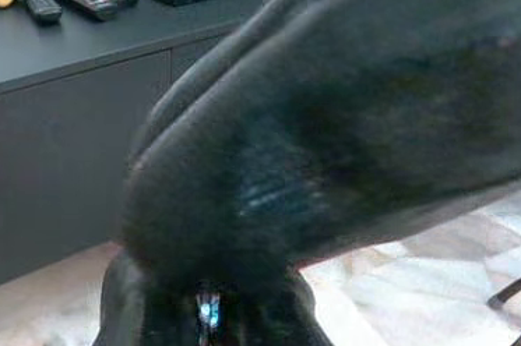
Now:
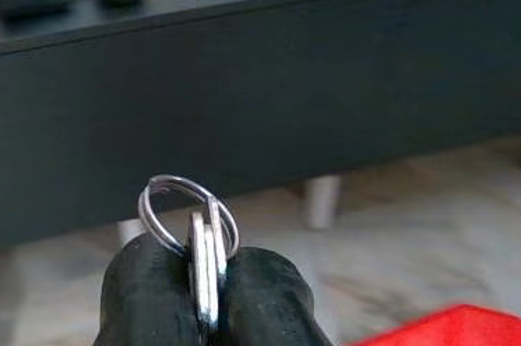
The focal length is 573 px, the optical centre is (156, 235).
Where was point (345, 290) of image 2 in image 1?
hidden
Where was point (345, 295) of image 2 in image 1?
hidden
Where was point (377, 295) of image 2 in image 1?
hidden
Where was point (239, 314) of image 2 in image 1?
on the gripper
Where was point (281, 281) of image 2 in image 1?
on the gripper
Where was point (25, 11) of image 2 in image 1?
out of view
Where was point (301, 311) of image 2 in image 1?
on the gripper
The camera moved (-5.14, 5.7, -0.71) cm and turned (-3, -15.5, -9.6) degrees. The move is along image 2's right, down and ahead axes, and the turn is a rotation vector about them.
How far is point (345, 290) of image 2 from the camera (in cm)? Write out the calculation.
Same point in image 1: hidden, so can't triangulate
Depth ≈ 107.8 cm
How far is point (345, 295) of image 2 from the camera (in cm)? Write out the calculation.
Same point in image 1: hidden, so can't triangulate
Depth ≈ 107.2 cm
